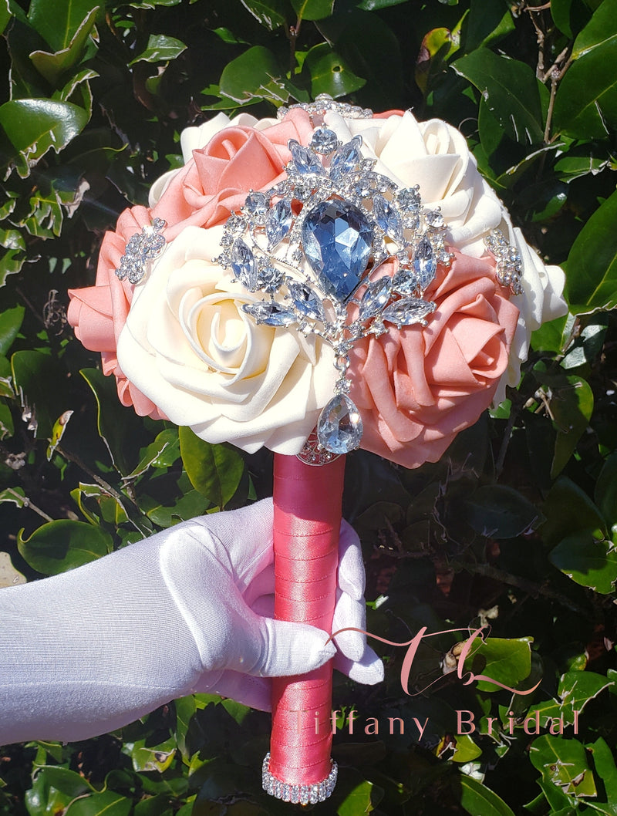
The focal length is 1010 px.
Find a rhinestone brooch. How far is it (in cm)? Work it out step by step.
Pixel: (335, 259)
Edge pixels: (321, 106), (352, 448)
Span in pixels = √((352 − 321)² + (448 − 106)²) = 343 px
Actual span ≈ 11.8 cm
Distance from the camera = focal length × actual span ÷ span in pixels = 1010 × 11.8 ÷ 343 = 34.7 cm
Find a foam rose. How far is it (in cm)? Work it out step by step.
Pixel: (220, 354)
Edge pixels: (145, 282), (305, 437)
Span in pixels = √((305 − 145)² + (437 − 282)²) = 223 px
Actual span ≈ 7.6 cm
Distance from the camera = focal length × actual span ÷ span in pixels = 1010 × 7.6 ÷ 223 = 34.4 cm
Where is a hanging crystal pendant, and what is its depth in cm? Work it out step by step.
Pixel: (339, 425)
Edge pixels: (338, 453), (340, 394)
Span in pixels = √((340 − 338)² + (453 − 394)²) = 59 px
Actual span ≈ 2.0 cm
Distance from the camera = focal length × actual span ÷ span in pixels = 1010 × 2.0 ÷ 59 = 34.2 cm
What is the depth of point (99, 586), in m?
0.37
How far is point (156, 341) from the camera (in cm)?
34.7
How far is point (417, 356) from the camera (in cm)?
34.3
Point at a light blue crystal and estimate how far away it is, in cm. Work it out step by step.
Pixel: (337, 245)
Edge pixels: (332, 200), (342, 299)
Span in pixels = √((342 − 332)² + (299 − 200)²) = 100 px
Actual span ≈ 3.4 cm
Distance from the camera = focal length × actual span ÷ span in pixels = 1010 × 3.4 ÷ 100 = 34.3 cm
